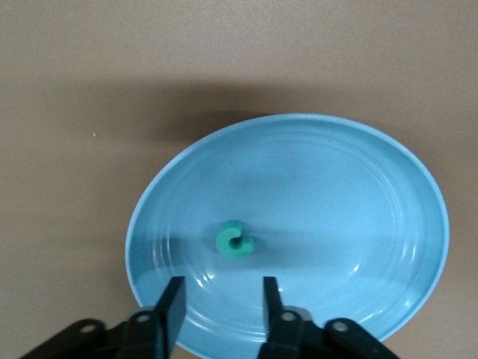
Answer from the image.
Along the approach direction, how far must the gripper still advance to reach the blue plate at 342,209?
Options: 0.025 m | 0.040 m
0.025 m
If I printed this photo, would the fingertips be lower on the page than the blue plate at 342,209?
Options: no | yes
yes
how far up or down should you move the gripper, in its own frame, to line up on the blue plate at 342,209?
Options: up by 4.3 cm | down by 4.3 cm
up by 4.3 cm
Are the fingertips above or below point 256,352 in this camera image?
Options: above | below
above
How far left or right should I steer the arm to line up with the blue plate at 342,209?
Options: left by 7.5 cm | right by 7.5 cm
right by 7.5 cm
